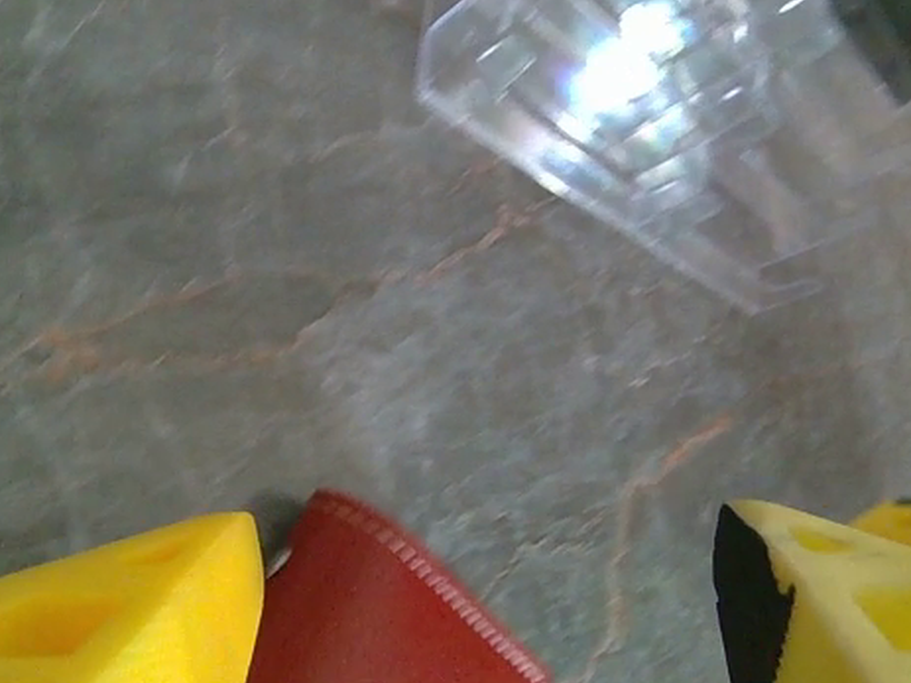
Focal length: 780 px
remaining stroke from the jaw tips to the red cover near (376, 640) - 1.0 in
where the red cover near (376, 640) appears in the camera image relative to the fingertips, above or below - below
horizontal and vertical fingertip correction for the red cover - 0.8 in to the left; 2.0 in down
